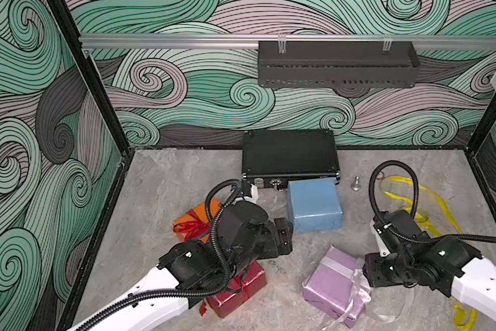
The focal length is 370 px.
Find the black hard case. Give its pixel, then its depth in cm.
(271, 157), 116.2 cm
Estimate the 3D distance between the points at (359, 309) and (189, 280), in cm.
45.9
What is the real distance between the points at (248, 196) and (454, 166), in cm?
81.9
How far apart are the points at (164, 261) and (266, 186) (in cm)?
60.0
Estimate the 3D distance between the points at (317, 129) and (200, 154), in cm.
40.1
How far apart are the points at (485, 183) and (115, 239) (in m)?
1.156
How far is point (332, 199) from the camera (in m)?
1.014
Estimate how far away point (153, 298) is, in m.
0.475
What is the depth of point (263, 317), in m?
0.874
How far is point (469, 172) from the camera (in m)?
1.166
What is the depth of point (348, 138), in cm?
125.5
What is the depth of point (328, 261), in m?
0.884
